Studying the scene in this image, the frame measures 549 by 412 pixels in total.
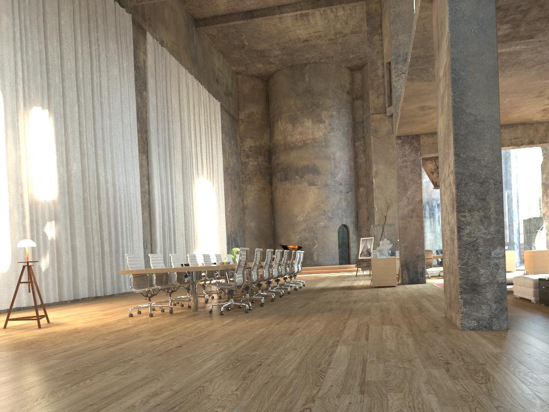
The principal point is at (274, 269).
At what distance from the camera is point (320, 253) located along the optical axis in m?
26.2

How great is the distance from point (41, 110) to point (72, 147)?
1.22m

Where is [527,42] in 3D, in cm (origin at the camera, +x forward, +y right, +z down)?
(700, 376, -338)

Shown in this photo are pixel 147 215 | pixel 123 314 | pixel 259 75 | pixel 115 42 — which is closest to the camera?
pixel 123 314

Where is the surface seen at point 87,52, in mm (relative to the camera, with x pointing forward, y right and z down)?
(12369, -4905, -5705)

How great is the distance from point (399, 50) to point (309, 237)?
1471 centimetres

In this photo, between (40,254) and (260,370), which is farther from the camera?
(40,254)

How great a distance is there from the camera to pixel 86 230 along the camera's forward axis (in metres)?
12.0

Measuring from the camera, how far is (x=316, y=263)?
2625 centimetres

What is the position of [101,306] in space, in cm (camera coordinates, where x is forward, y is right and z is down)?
(1009, -371, 78)

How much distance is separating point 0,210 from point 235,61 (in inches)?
759

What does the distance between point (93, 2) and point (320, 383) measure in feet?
44.6

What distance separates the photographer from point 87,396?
118 inches

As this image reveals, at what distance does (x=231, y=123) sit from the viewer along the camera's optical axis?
25.7m

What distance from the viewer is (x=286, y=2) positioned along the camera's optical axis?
19.8 m

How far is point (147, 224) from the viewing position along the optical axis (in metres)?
15.6

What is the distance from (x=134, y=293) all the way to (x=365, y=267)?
836cm

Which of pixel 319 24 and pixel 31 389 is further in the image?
pixel 319 24

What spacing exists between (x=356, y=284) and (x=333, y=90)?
16636 mm

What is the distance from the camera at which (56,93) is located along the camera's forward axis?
11.1 m

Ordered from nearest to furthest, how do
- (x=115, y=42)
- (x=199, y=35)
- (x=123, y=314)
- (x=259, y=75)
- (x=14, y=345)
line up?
(x=14, y=345)
(x=123, y=314)
(x=115, y=42)
(x=199, y=35)
(x=259, y=75)

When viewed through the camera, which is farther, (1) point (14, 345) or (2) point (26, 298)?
(2) point (26, 298)

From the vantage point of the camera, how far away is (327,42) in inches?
931
